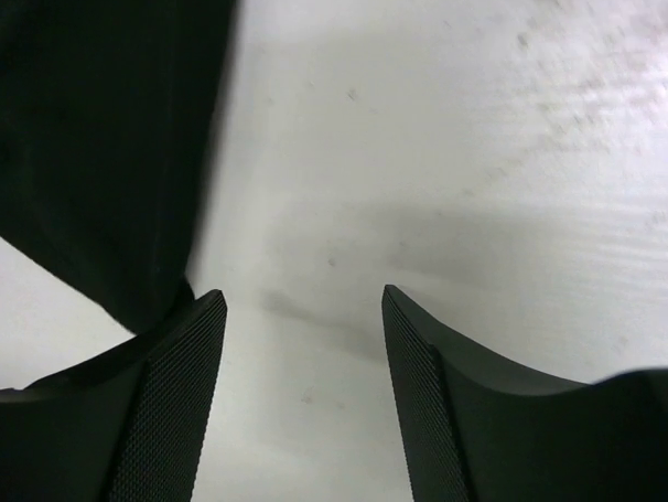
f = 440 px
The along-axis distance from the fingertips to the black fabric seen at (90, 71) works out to 4.8 inches.
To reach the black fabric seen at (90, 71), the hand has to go left.
